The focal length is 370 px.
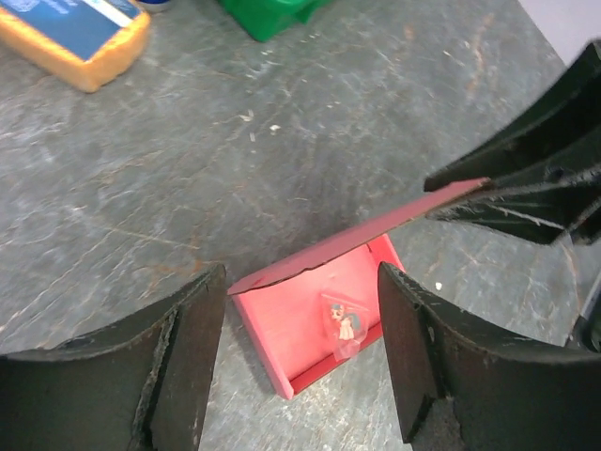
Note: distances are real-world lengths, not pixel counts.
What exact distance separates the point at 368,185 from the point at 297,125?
83 millimetres

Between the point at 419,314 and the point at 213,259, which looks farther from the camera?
the point at 213,259

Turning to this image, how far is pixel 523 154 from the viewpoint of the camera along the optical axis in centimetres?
22.3

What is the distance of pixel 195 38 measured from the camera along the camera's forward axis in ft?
1.000

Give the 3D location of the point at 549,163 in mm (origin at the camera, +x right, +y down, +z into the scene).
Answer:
(128, -33, 192)

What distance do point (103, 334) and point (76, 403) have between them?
1.13 inches

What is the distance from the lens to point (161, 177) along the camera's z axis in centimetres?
26.1

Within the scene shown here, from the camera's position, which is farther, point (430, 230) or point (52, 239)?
point (430, 230)

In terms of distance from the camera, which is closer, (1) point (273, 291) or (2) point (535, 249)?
(1) point (273, 291)

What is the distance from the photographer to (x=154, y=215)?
252 millimetres

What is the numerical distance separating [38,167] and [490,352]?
0.269m

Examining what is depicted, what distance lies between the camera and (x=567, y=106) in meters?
0.194

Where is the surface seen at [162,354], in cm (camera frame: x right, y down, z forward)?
(-3.3, 2.9, 8.3)

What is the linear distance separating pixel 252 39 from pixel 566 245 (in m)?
0.418

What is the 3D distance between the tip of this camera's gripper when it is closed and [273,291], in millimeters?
126

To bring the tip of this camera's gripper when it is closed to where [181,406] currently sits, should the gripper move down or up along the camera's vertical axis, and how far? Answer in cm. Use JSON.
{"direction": "down", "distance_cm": 2.8}

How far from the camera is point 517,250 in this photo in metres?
0.394

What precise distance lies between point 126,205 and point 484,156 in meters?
0.236

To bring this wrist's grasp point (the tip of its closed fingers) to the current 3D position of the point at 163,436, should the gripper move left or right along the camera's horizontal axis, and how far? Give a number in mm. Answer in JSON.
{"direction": "left", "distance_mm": 30}

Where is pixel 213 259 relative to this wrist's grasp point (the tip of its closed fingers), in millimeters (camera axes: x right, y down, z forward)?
(-63, 4, 111)

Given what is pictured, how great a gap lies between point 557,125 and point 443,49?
28.7 cm

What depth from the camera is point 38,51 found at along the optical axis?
0.229 meters

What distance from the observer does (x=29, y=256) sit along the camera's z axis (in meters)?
0.216

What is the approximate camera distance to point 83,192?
0.238 meters

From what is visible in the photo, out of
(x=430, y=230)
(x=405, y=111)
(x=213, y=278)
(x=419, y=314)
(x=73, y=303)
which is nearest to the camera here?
(x=419, y=314)

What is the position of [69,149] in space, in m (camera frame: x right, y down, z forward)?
(-0.157, -0.051, 0.241)

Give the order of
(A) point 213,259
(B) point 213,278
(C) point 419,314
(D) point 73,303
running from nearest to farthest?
(C) point 419,314 → (B) point 213,278 → (D) point 73,303 → (A) point 213,259
